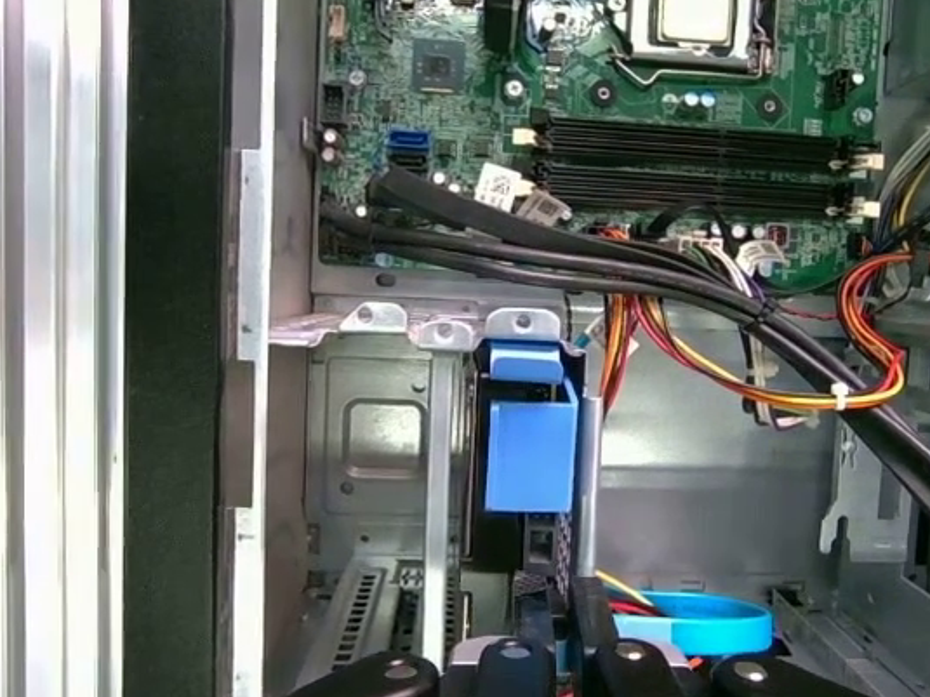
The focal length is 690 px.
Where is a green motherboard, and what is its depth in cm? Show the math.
Location: (407, 59)
Opposite edges: (322, 59), (878, 59)
Size in pixels = 878 - 322 = 556 px
Real size ~ 24.8 cm
Depth = focal length * real size / size in pixels = 690 * 24.8 / 556 = 30.8 cm
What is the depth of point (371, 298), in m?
0.30
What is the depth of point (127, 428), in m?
0.14
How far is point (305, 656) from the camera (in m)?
0.23
